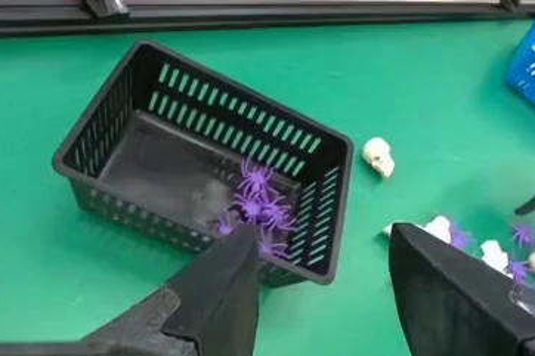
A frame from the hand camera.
- fingertips → the black slatted plastic bin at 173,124: 24.6 centimetres.
- approach-axis distance from fingertips to the purple spider at 523,238: 29.2 centimetres.
- the purple spider at 523,238 L-R distance from jaws: Right: 21.2 centimetres.
